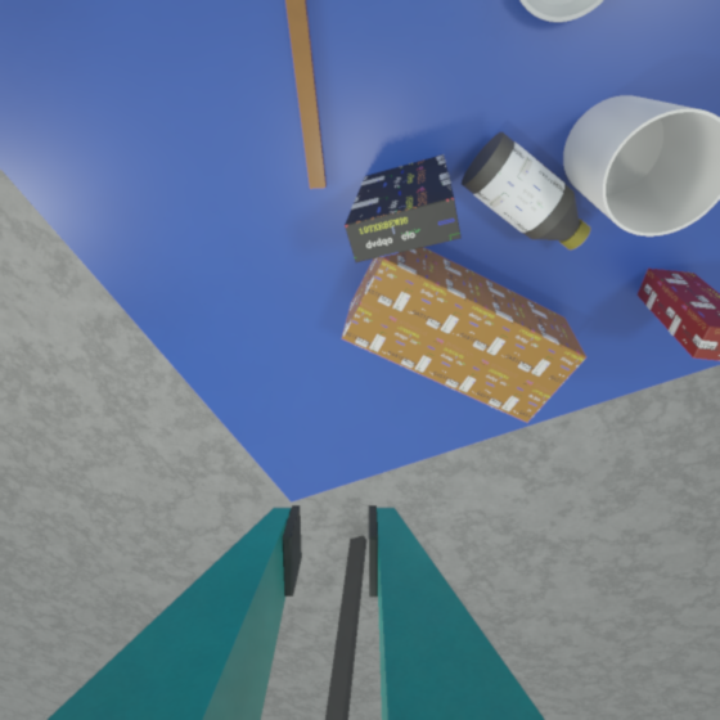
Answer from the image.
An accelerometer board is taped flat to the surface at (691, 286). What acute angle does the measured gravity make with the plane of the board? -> about 0 deg
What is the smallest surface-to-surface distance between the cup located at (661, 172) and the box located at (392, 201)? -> about 117 mm
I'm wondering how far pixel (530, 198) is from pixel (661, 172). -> about 134 mm
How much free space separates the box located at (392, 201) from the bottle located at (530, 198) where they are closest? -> about 12 mm
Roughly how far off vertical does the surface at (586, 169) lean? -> about 0 deg
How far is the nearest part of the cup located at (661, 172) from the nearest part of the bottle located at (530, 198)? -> about 5 mm
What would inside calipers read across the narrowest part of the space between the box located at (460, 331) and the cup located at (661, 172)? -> about 129 mm
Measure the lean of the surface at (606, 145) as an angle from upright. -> about 0 deg
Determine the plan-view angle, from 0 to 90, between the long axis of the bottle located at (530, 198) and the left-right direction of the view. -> about 34 deg
